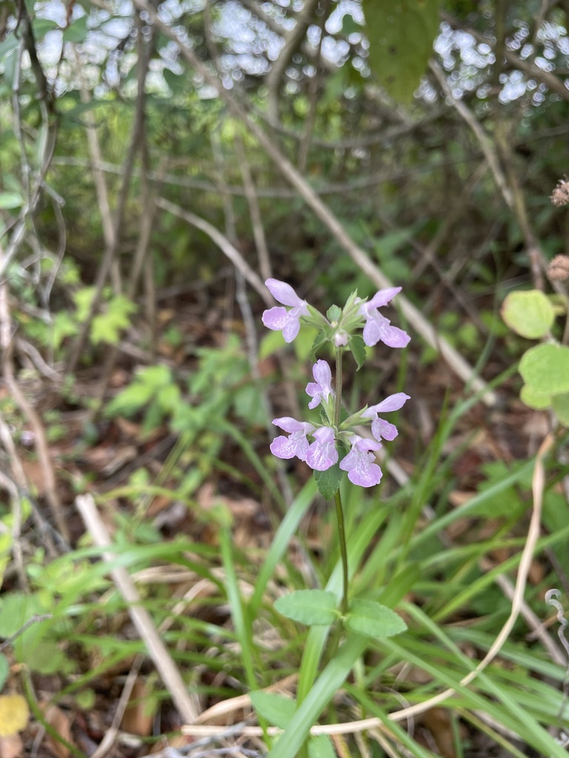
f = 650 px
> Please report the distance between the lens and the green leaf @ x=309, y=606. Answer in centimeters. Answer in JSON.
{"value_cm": 23.5}
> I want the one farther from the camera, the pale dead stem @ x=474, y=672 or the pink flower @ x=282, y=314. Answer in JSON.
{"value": "pale dead stem"}
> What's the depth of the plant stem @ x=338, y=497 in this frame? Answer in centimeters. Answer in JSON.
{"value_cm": 21.2}
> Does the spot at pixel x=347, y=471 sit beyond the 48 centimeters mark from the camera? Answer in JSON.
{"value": false}
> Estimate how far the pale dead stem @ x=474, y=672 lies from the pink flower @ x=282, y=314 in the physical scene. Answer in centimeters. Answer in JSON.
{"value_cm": 17.8}
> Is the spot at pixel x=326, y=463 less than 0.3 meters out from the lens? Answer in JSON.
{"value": true}
